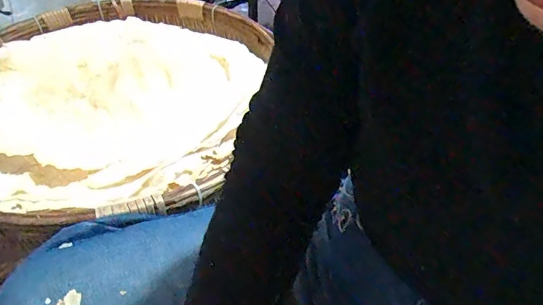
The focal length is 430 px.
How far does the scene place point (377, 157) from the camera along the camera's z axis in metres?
0.374

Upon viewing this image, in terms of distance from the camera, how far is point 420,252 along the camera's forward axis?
375 millimetres

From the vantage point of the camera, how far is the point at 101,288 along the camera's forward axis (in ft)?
1.349

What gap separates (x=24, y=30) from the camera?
90.7 cm

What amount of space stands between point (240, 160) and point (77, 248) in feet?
0.735

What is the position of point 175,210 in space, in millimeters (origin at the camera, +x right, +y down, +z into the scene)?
(-121, 72, 532)

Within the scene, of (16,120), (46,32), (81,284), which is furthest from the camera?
(46,32)

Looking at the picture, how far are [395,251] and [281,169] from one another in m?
0.118

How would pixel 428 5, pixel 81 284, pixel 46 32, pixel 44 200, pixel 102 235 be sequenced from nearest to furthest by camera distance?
pixel 428 5, pixel 81 284, pixel 102 235, pixel 44 200, pixel 46 32

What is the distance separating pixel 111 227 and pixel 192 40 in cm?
56.6

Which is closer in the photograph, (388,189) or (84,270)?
(388,189)

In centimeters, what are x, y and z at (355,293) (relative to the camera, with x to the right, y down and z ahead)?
(7.0, 11.9, 37.7)

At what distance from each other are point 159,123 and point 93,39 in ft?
0.989

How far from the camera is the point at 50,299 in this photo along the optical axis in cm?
39.9

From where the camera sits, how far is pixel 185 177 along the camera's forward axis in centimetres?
62.0

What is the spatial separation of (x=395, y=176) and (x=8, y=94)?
636 mm

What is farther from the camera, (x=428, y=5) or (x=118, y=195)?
(x=118, y=195)

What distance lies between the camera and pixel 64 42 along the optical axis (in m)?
0.893

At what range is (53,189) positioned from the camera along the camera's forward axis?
57.1 centimetres

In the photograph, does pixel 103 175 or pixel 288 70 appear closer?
pixel 288 70

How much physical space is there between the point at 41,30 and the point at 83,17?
9.9 cm

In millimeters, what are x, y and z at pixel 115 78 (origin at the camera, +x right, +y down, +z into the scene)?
(-299, -143, 808)

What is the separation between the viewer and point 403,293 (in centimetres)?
37.4
